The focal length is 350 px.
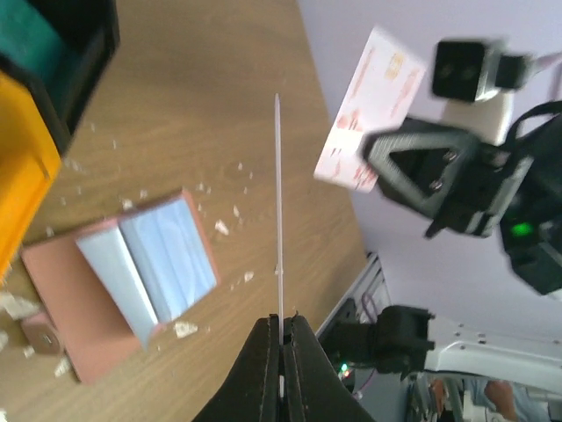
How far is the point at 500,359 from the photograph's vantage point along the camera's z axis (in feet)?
1.40

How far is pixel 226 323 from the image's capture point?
1.219ft

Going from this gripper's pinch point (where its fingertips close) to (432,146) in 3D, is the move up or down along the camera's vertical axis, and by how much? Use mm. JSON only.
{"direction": "up", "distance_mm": 79}

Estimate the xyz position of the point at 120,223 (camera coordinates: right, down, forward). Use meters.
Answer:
(-0.132, 0.007, 0.284)

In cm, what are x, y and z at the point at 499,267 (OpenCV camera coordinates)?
(44.1, 10.6, 68.6)

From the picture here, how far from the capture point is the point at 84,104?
239mm

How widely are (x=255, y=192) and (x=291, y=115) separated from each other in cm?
19.6

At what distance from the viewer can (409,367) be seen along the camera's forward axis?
0.47 metres

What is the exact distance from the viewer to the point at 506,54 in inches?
9.02

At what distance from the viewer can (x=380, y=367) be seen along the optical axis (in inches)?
19.15

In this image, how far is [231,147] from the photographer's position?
0.43m

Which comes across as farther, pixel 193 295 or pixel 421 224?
pixel 421 224

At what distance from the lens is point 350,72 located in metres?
0.72

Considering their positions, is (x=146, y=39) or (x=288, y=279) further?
(x=288, y=279)

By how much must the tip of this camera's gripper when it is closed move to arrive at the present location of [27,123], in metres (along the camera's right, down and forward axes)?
(-0.136, -0.083, 0.088)

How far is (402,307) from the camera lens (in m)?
0.51

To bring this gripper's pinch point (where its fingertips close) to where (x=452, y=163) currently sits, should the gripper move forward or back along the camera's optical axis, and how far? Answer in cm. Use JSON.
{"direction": "forward", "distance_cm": 13.9}

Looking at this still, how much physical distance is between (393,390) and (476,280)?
11.96 inches

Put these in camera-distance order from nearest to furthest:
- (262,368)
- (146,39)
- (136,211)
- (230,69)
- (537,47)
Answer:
1. (262,368)
2. (136,211)
3. (146,39)
4. (230,69)
5. (537,47)

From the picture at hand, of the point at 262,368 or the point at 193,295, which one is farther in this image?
the point at 193,295

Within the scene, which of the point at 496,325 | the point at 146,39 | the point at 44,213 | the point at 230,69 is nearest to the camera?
the point at 44,213

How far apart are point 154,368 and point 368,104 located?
26.8cm

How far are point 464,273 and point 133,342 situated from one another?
0.68 meters

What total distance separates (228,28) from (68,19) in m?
0.26

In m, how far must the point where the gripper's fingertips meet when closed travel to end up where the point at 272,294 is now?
0.36

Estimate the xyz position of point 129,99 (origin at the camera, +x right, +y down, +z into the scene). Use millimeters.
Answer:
(-139, -106, 316)

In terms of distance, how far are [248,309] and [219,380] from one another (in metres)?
0.08
